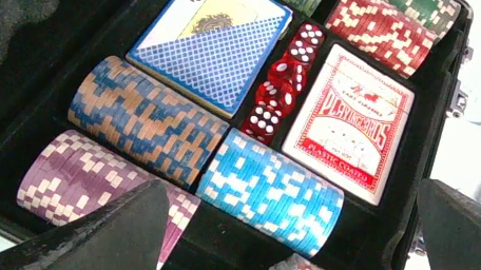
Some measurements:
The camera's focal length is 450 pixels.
Is the blue card deck at (215, 35) less than 30 centimeters from where the fingers end?
A. No
B. Yes

B

How far to go forward till I'm level with the red card deck at (350, 136)?
A. 13.7 centimeters
B. 9.2 centimeters

B

Does reaching the red card deck at (350, 136) mean moving the hand left or right?
A. left
B. right

B

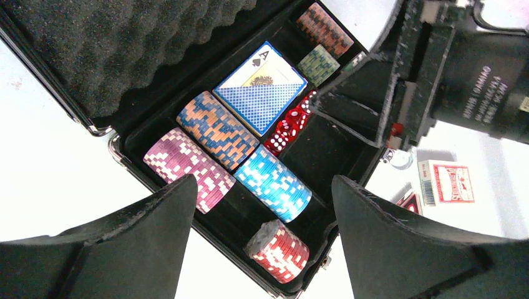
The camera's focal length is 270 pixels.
Is the red deck at (450, 182) less than 14 centimeters from where the fingers end?
A. Yes
B. No

B

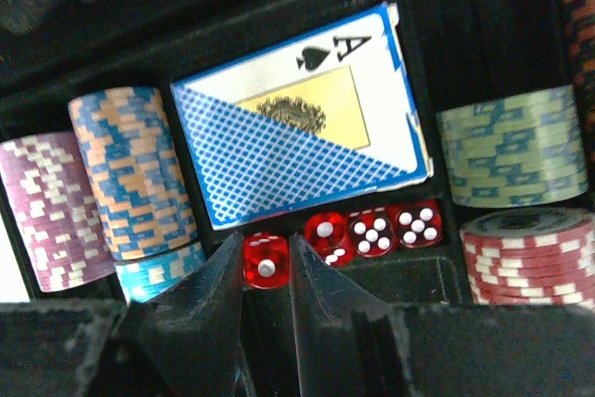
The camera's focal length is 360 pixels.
Is the blue card deck at (293, 116) less than 3 centimeters from where the fingers end?
A. No
B. Yes

A

